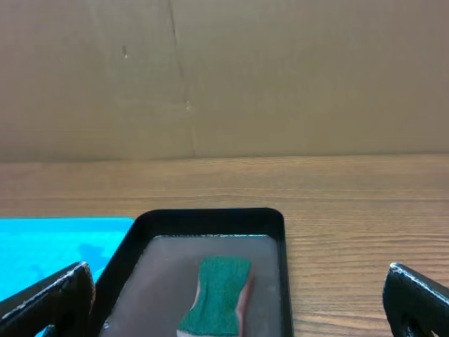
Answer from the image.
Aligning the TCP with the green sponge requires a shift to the left.
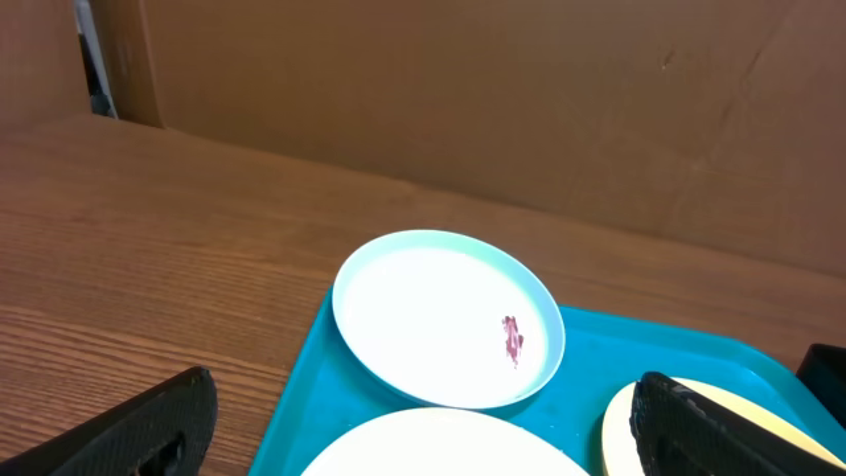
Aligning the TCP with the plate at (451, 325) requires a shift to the right.
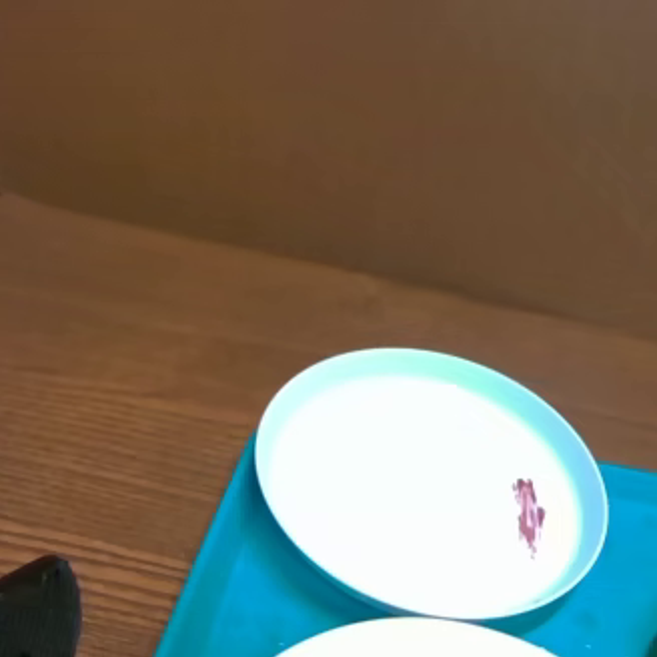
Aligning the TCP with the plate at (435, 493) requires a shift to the right.
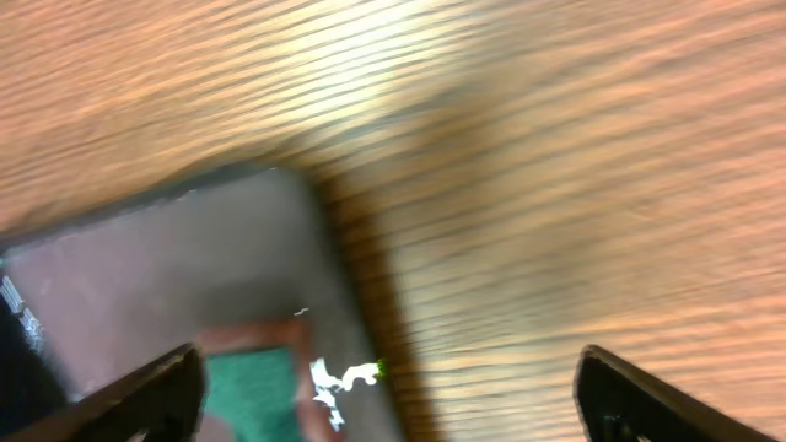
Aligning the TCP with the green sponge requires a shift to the left.
